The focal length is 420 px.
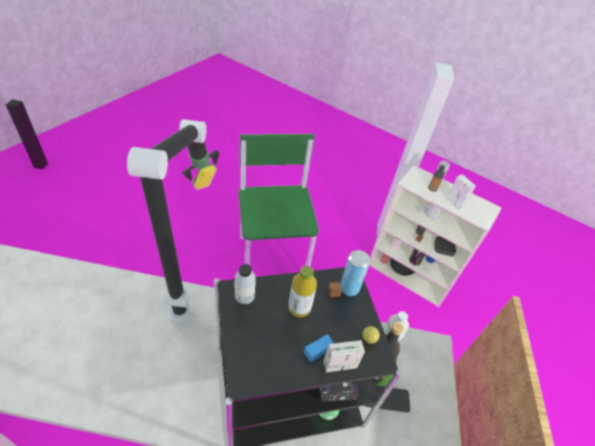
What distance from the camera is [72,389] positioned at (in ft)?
4.111

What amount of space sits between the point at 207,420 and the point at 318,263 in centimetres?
168.5

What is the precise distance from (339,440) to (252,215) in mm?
1445

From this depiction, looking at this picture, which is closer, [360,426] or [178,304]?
[360,426]

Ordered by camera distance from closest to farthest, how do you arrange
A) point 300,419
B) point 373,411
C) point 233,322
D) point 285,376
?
point 285,376 < point 233,322 < point 373,411 < point 300,419

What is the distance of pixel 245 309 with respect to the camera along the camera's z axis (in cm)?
105.9

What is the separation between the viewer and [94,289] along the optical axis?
58.62 inches

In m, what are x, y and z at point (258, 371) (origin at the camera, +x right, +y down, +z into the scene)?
(-0.087, 0.336, 0.956)

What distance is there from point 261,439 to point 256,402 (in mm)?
192

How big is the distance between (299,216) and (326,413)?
4.564 ft

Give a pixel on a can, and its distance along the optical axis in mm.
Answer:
[354,272], 1044 mm

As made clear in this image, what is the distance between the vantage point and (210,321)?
1453mm

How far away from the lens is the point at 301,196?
2.599 m

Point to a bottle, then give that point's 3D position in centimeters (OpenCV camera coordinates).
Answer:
[244, 284], at (-12.6, 14.8, 101.1)

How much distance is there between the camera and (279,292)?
1106 millimetres

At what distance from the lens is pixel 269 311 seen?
1.063 meters

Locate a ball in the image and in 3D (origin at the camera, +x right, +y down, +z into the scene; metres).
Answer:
[370,334], at (0.174, 0.267, 1.007)

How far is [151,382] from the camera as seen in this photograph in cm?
129.2

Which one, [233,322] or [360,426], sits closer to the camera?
[233,322]

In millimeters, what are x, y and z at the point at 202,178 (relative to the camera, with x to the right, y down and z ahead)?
(-351, -163, 1558)
